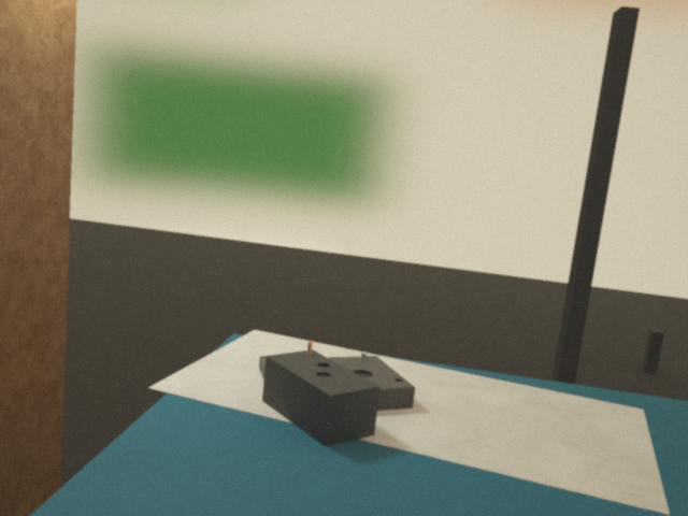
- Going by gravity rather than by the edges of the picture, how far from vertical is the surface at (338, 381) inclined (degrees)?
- Approx. 90°
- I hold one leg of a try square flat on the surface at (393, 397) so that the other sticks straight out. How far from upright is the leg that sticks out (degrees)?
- Approx. 90°
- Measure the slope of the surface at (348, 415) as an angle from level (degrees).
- Approx. 90°
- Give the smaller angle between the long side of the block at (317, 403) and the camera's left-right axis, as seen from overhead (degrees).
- Approx. 53°
